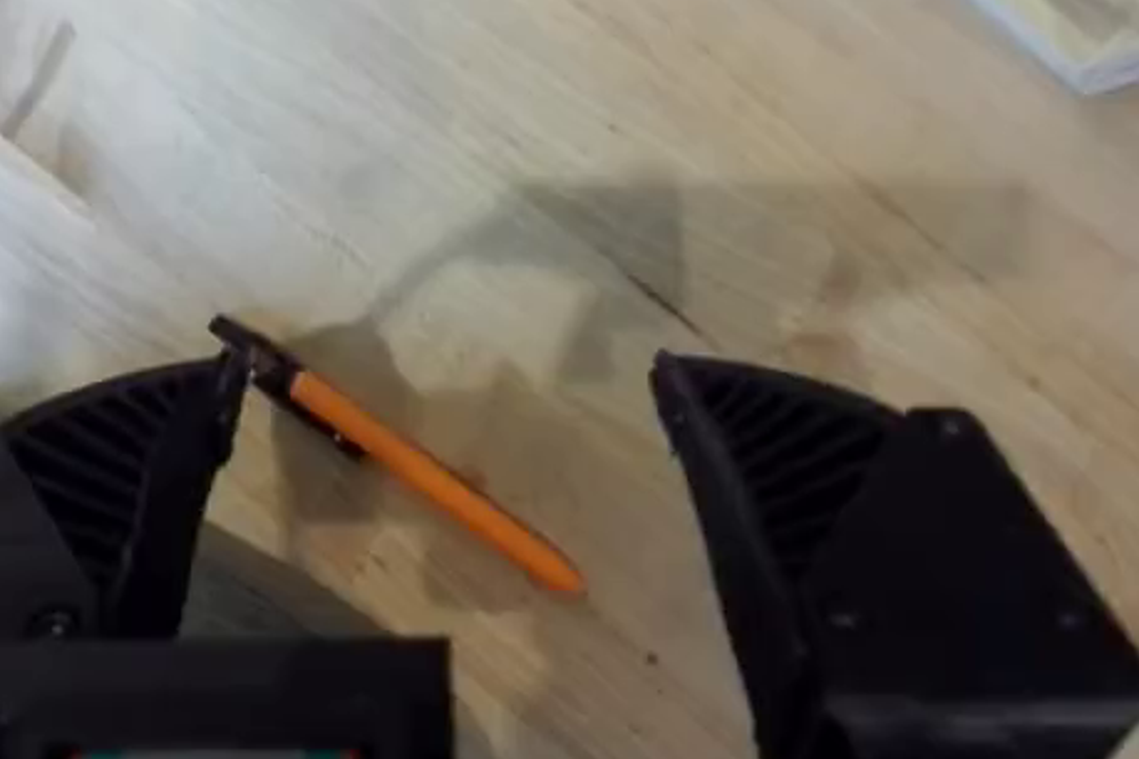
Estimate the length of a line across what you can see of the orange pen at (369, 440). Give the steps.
True size ≈ 14.7 cm
Opposite edges: (211, 328), (582, 590)
Size in pixels = √((582 − 211)² + (590 − 328)²) = 454 px
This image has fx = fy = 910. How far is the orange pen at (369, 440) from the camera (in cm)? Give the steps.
Distance = focal length × true size / size in pixels = 910 × 14.7 / 454 = 29.5 cm
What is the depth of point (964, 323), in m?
0.278
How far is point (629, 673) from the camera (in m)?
0.296
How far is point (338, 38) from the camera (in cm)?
29.6
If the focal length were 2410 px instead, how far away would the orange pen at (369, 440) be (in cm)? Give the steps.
Distance = focal length × true size / size in pixels = 2410 × 14.7 / 454 = 78.0 cm
